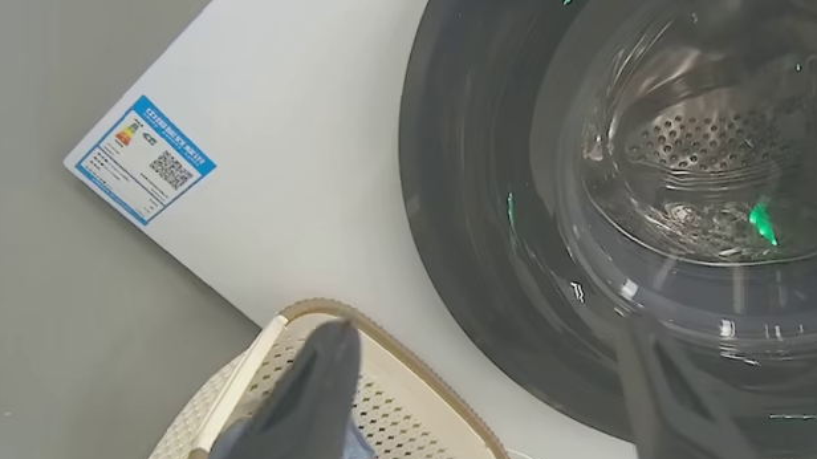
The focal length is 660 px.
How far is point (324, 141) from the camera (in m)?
0.443
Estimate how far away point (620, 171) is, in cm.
47.6
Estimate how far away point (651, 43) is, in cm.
39.6
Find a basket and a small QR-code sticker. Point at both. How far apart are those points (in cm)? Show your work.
Basket: at (438, 447), depth: about 59.4 cm
Small QR-code sticker: at (143, 162), depth: about 47.5 cm
Difference across the image: about 31.9 cm
Depth difference = 59.4 - 47.5 = 11.9 cm
Distance = sqrt(difference across the image^2 + depth difference^2) = sqrt(31.9^2 + 11.9^2) = 34.0 cm
